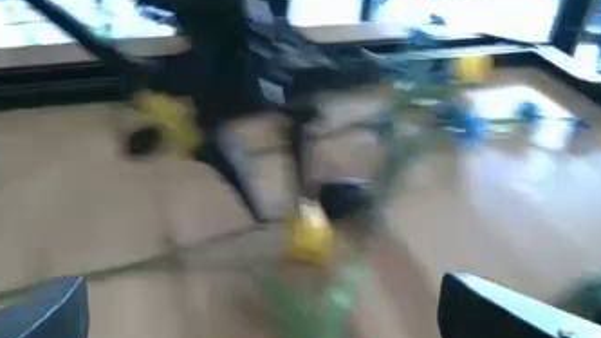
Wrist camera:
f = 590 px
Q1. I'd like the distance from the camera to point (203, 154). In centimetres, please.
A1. Approx. 40 centimetres

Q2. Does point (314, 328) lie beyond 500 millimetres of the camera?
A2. No

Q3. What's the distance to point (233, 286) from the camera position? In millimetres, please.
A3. Approx. 422 millimetres

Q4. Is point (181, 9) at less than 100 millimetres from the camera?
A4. No

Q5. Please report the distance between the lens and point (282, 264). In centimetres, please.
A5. Approx. 45 centimetres

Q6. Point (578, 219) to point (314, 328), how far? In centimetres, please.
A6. Approx. 27 centimetres

